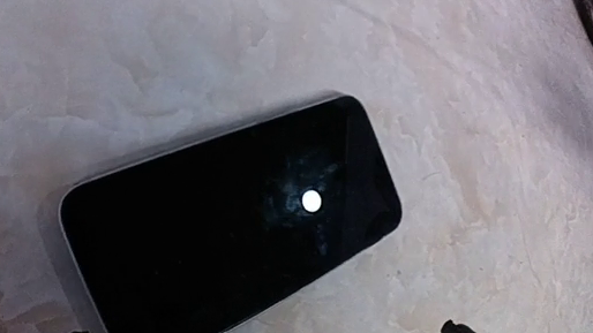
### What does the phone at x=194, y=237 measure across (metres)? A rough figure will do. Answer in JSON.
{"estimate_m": 0.07}

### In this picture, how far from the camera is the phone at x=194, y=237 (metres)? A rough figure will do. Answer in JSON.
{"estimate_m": 0.14}

